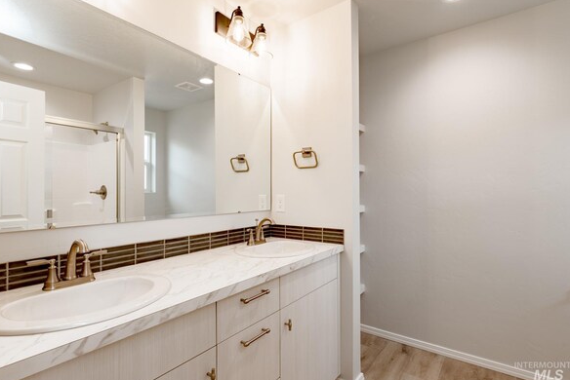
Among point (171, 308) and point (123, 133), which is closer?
point (171, 308)

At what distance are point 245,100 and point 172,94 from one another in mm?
552

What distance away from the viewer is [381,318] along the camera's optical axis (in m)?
2.49

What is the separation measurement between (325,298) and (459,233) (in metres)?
1.18

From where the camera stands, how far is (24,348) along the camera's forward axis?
632 millimetres

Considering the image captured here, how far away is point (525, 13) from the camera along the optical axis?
196 centimetres

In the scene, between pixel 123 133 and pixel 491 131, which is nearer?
pixel 123 133

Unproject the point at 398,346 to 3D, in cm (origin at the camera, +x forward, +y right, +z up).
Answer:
(234, 88, -122)

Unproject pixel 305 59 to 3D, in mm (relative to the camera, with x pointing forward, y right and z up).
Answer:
(1995, 132, 876)

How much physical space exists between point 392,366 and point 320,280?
1007 mm

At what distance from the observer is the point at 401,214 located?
2.39 metres

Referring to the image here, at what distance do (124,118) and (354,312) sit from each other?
1.65 meters

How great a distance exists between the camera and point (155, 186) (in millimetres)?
1491

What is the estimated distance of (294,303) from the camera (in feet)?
4.63

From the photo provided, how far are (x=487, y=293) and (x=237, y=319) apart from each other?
1.85 m

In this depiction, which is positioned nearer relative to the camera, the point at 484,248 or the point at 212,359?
the point at 212,359

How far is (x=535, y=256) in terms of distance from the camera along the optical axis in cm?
193

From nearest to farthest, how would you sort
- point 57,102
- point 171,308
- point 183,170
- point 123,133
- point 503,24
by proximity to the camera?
point 171,308 → point 57,102 → point 123,133 → point 183,170 → point 503,24

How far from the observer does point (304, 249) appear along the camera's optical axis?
66.9 inches

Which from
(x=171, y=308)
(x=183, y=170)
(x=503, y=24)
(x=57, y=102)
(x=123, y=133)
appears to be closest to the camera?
(x=171, y=308)

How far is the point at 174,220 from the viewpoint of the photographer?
5.06 ft

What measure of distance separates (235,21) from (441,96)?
5.12ft

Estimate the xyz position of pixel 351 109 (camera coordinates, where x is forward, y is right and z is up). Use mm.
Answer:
(1790, 398, 483)
